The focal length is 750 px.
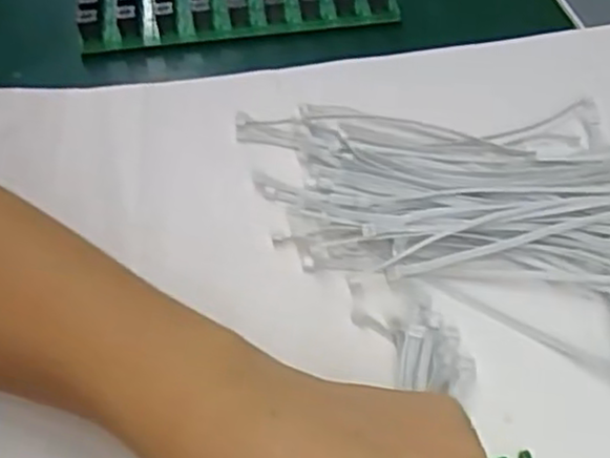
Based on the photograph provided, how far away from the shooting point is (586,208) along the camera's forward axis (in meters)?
0.360

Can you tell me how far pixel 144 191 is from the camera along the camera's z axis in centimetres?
38.8

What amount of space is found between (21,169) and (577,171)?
284 mm

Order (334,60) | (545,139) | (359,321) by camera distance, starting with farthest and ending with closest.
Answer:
(334,60), (545,139), (359,321)

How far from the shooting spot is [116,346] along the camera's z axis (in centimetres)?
27.8

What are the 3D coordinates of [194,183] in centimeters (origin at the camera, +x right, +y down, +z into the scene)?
(-5.6, -2.5, 39.0)

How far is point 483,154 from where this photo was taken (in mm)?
383

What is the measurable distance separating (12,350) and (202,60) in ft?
0.685

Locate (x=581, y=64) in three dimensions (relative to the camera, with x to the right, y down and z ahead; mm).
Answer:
(163, -96, 420)

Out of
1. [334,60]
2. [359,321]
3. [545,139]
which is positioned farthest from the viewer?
[334,60]

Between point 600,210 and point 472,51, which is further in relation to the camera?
point 472,51

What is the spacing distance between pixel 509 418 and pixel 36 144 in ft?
0.880

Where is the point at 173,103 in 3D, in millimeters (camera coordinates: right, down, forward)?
(-72, -71, 415)

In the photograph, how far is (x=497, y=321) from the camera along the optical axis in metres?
0.347

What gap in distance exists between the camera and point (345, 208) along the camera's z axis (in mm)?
365

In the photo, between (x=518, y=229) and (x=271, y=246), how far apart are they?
0.119 meters

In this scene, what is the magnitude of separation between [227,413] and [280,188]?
147mm

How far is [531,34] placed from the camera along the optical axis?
0.437 metres

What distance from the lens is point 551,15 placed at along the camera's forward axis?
1.451ft

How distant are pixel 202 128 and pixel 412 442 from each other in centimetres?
21.2

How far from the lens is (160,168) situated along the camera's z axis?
39.5 cm

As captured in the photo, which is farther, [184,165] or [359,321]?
[184,165]
